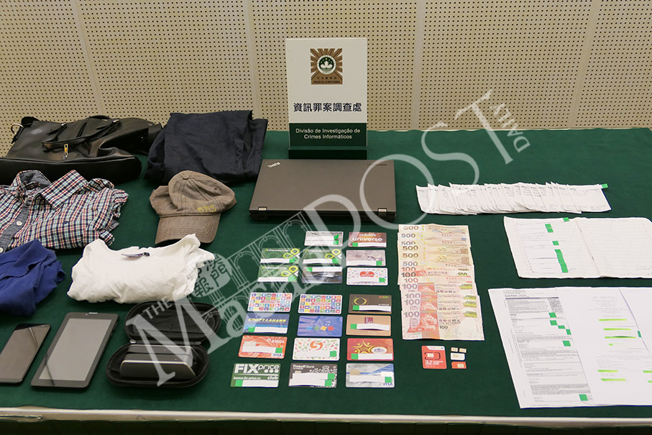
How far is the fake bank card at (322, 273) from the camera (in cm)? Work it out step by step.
Edges: (301, 274), (342, 274)
True size ≈ 8.7 cm
Size in the image = 342 − 301 = 41 px
Focal length ≈ 670 px
Distance = focal length × true size / size in the image = 670 × 8.7 / 41 = 142.2 cm
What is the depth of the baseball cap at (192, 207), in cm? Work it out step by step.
Edges: (149, 202), (236, 202)
True size ≈ 20.2 cm
Size in the image = 236 − 149 = 87 px
Distance = focal length × true size / size in the image = 670 × 20.2 / 87 = 155.6 cm
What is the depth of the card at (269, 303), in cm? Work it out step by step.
Edges: (248, 301), (291, 302)
True size ≈ 8.7 cm
Size in the image = √((291 − 248)² + (302 − 301)²) = 43 px
Distance = focal length × true size / size in the image = 670 × 8.7 / 43 = 135.6 cm
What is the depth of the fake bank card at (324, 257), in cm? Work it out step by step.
Edges: (302, 256), (342, 256)
True size ≈ 8.8 cm
Size in the image = 342 − 302 = 40 px
Distance = focal length × true size / size in the image = 670 × 8.8 / 40 = 147.4 cm
